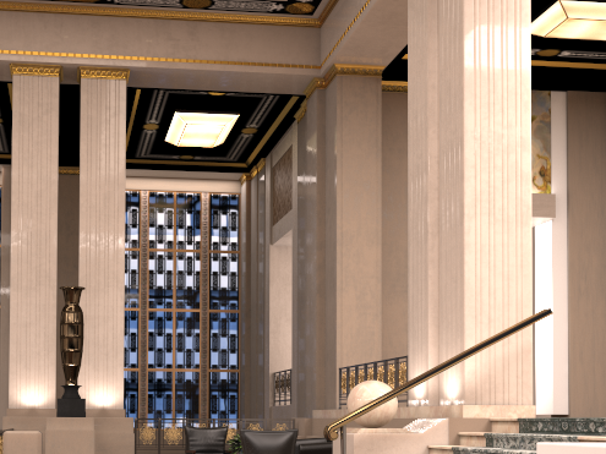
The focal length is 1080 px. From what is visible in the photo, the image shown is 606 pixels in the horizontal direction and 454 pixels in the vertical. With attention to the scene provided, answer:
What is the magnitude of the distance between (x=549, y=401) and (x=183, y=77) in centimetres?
789

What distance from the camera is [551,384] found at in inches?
699

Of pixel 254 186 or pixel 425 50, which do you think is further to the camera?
pixel 254 186

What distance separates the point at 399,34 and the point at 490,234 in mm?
5664

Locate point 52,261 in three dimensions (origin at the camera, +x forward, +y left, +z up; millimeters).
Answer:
(16254, 3815, -504)

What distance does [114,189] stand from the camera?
1666cm

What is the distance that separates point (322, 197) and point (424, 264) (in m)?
5.58

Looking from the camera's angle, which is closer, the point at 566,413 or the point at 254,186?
the point at 566,413

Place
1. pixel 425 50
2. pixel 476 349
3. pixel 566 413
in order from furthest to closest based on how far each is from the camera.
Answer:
1. pixel 566 413
2. pixel 425 50
3. pixel 476 349

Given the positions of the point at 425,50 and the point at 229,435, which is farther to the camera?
the point at 229,435

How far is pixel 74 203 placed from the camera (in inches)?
912

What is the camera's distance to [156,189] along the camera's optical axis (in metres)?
24.2

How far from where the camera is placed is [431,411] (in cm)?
1137

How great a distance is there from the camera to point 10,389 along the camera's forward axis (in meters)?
15.8

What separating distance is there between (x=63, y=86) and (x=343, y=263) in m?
5.49

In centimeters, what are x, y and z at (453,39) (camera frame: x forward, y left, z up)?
(1146, -150, 186)

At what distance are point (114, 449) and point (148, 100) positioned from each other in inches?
257

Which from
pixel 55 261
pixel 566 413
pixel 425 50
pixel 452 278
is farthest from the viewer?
pixel 566 413

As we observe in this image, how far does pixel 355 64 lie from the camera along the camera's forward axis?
1703 centimetres

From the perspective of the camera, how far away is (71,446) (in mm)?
14290

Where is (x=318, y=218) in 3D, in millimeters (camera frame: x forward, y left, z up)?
(17295, -241, 121)

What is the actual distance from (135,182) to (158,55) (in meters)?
7.50

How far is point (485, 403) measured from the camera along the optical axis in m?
10.6
